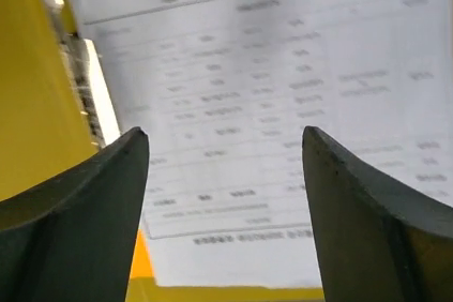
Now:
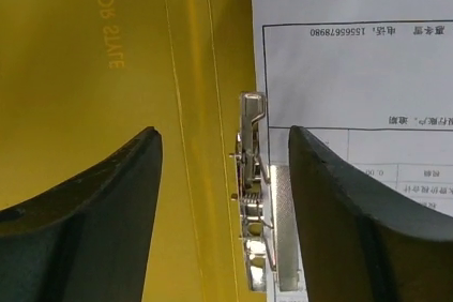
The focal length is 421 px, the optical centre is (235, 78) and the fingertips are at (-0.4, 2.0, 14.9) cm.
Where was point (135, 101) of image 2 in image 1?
out of view
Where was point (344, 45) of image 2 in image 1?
out of view
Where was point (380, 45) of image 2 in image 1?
out of view
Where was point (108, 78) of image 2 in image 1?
out of view
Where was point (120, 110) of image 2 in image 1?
out of view
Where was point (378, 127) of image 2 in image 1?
[156, 8]
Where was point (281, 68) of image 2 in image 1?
out of view
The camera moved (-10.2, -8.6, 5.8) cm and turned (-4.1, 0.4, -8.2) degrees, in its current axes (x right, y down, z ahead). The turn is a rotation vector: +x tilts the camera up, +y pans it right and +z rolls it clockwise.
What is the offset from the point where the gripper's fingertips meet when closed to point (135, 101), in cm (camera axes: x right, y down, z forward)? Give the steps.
In image 1: out of view, so can't triangulate
Depth by eye ≈ 19.4 cm
Right of the camera = (x − centre x) × depth / focal length = (135 − 235) × 19.4 / 421 = -4.6 cm
Down from the camera = (y − centre y) × depth / focal length = (101 − 78) × 19.4 / 421 = 1.1 cm
Offset = (right, down, depth) − fingertips = (-4.6, 1.1, 19.4) − (-0.4, 2.0, 14.9) = (-4.2, -0.9, 4.5) cm
Between the fingers? no
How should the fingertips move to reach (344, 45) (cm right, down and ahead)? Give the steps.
In image 1: out of view, so can't triangulate
Depth by eye ≈ 17.1 cm
Right of the camera = (x − centre x) × depth / focal length = (344 − 235) × 17.1 / 421 = 4.4 cm
Down from the camera = (y − centre y) × depth / focal length = (45 − 78) × 17.1 / 421 = -1.3 cm
Offset = (right, down, depth) − fingertips = (4.4, -1.3, 17.1) − (-0.4, 2.0, 14.9) = (4.8, -3.3, 2.2) cm
Between the fingers? no
